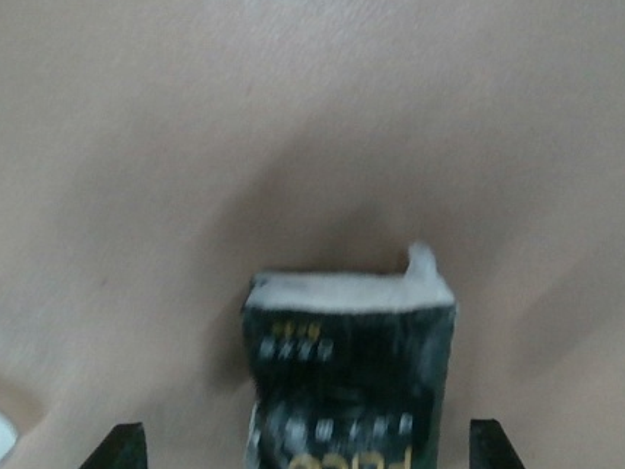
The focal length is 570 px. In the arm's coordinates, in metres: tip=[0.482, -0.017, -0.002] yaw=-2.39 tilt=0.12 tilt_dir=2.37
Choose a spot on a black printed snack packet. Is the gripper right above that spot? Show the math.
Black printed snack packet: at (347, 350)
Spot straight below the gripper: (308, 433)
Offset right in the image: about 0.011 m
Offset up in the image: about 0.034 m
Image right, in the arm's axes = (cos(yaw), sin(yaw)) = (cos(-2.39), sin(-2.39)) = (-0.731, -0.683)
Image up, in the arm's axes = (-sin(yaw), cos(yaw)) = (0.683, -0.731)
Move = offset right * image right + offset up * image up = 0.011 * (-0.731, -0.683) + 0.034 * (0.683, -0.731) = (0.015, -0.032) m
Target = tip + move = (0.482, -0.017) + (0.015, -0.032) = (0.497, -0.049) m
Distance to move = sqrt(0.015^2 + (-0.032)^2) = 0.035 m
Lined up (within 0.02 m)? 0.035 >= 0.02, so no
